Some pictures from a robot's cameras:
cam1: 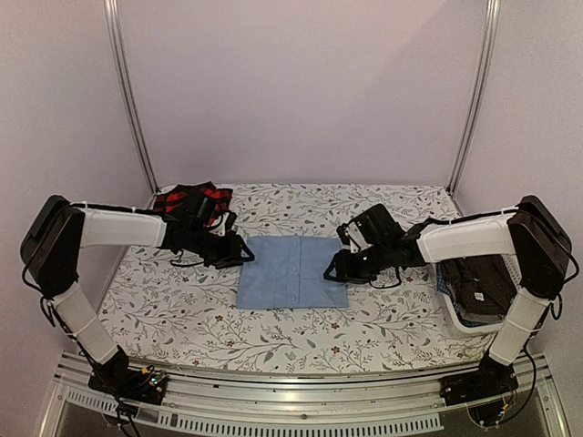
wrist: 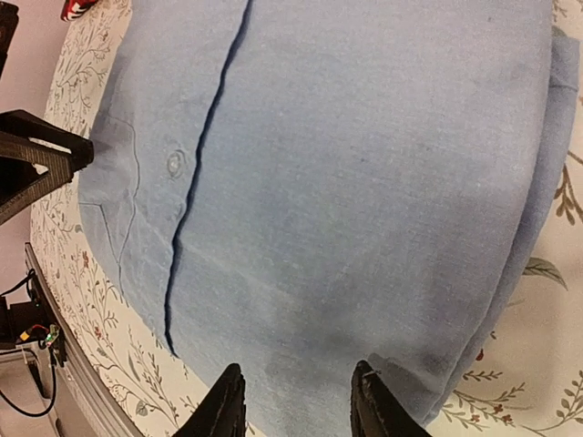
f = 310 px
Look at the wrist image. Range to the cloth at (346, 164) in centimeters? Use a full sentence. The camera sees the cloth at (346, 164) at a depth of 9.3 centimeters.
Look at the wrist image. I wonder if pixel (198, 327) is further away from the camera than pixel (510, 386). yes
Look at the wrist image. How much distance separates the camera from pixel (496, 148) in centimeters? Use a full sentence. In camera coordinates, pixel (496, 148) has a depth of 7.2 centimeters.
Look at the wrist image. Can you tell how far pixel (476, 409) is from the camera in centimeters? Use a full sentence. Looking through the camera, pixel (476, 409) is about 9.0 centimeters away.
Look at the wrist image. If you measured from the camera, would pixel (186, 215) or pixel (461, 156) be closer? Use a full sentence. Comparing pixel (186, 215) with pixel (461, 156), the nearer to the camera is pixel (461, 156).
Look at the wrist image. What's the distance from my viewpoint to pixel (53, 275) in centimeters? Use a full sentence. Pixel (53, 275) appears at a camera distance of 35.9 centimeters.
